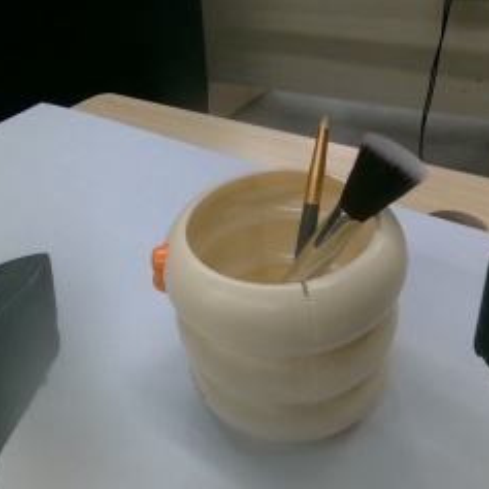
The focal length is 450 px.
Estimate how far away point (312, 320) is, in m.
0.155
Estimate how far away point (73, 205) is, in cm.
40.1
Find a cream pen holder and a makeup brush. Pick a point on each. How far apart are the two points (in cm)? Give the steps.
Cream pen holder: at (285, 341), depth ≈ 15.9 cm
Makeup brush: at (388, 170), depth ≈ 16.4 cm
Difference in the image plane ≈ 7.2 cm
Depth difference = 16.4 - 15.9 = 0.5 cm
Total distance = sqrt(difference in the image plane^2 + depth difference^2) = sqrt(7.2^2 + 0.5^2) = 7.2 cm
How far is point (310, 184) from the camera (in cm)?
20.3
